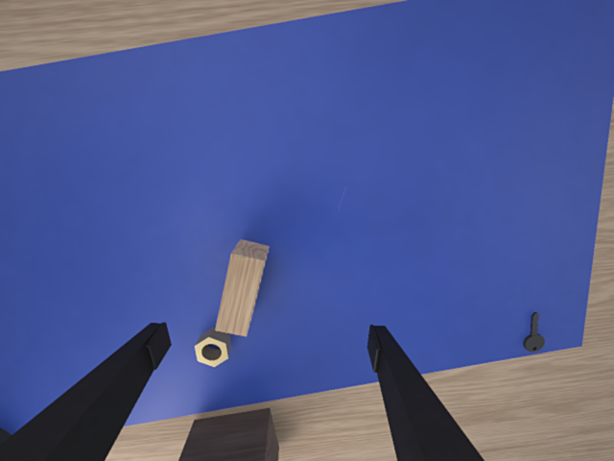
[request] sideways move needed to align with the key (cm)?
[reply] 23.0 centimetres right
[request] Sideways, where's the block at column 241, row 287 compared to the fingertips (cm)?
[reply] 2.7 centimetres left
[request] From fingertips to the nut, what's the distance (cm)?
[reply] 12.7 centimetres
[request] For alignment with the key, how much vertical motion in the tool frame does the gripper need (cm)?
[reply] 8.6 centimetres down
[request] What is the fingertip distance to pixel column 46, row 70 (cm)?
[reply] 22.5 centimetres
